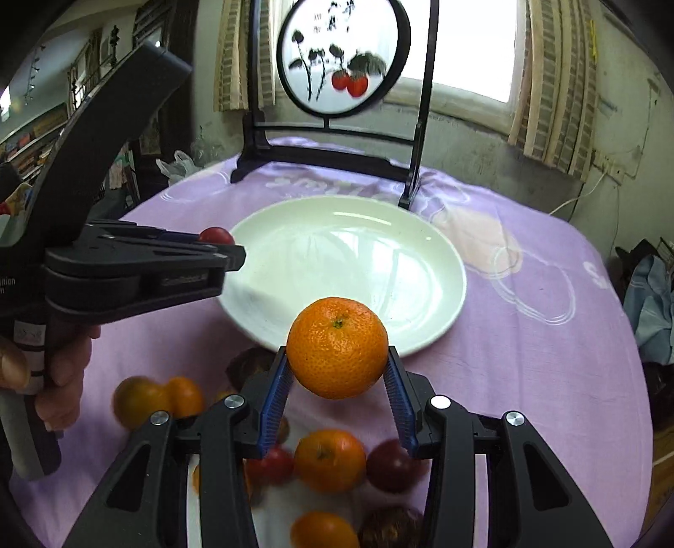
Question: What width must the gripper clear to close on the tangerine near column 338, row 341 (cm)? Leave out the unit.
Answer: 4.1

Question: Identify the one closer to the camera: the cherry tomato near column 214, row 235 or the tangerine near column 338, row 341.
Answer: tangerine

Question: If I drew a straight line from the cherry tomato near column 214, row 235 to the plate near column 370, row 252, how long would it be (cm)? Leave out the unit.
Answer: 18.0

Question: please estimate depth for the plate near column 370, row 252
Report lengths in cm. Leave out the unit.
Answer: 29.5

